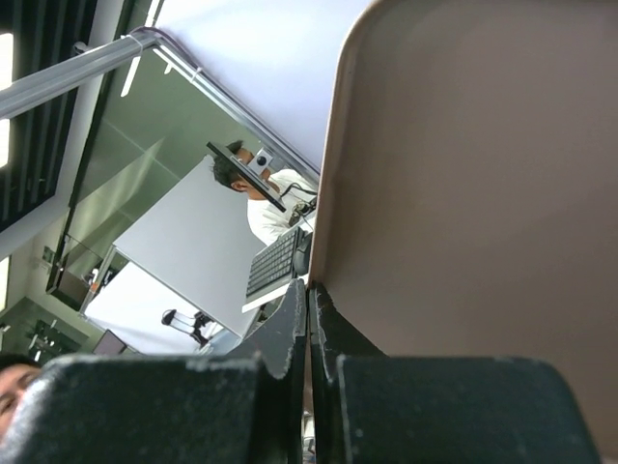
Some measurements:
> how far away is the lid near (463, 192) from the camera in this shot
around 5 in
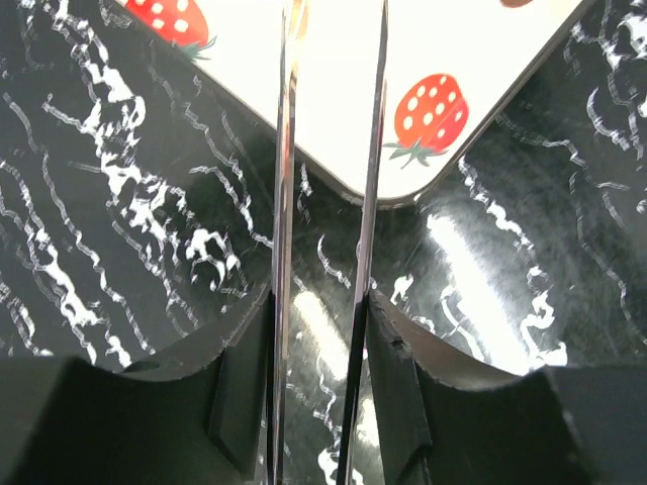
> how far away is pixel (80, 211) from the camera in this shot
around 12 in
